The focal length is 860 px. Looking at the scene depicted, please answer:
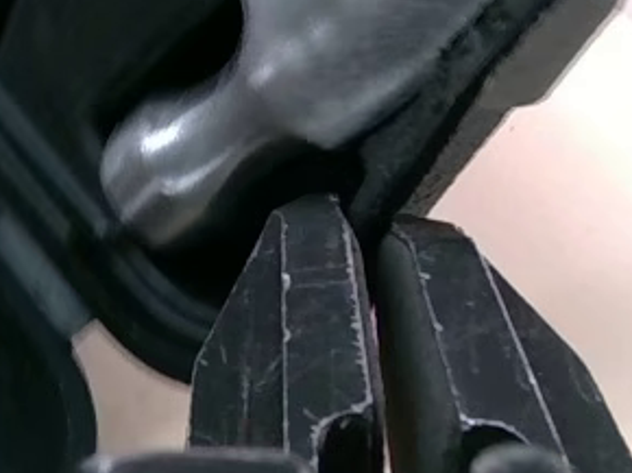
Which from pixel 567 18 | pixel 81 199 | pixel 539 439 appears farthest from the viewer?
pixel 81 199

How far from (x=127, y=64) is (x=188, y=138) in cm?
1.5

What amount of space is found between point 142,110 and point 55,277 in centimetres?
3.2

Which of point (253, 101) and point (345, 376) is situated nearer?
point (345, 376)

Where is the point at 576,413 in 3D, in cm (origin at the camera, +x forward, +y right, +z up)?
(6.5, 2.0, -1.3)

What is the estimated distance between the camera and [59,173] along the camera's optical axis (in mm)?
131

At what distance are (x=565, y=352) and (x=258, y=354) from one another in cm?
2.5

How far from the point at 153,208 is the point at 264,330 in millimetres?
52

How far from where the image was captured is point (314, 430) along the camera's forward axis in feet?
0.20

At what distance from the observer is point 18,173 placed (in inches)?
5.26

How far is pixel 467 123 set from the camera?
92 millimetres

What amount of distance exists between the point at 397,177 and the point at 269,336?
0.03 meters

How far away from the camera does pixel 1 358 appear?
0.458 feet

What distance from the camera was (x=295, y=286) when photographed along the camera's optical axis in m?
0.08

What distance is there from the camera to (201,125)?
0.350 ft

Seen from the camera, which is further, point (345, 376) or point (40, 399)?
point (40, 399)

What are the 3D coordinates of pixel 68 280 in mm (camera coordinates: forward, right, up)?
(131, -38, -7)

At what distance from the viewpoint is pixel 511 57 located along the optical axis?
8.4cm

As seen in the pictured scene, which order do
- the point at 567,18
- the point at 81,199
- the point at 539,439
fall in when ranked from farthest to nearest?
the point at 81,199 → the point at 567,18 → the point at 539,439

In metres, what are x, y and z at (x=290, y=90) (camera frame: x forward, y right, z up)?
(0.092, -0.003, 0.016)

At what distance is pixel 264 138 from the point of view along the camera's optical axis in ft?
0.33

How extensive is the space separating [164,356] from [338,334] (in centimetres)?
6.4
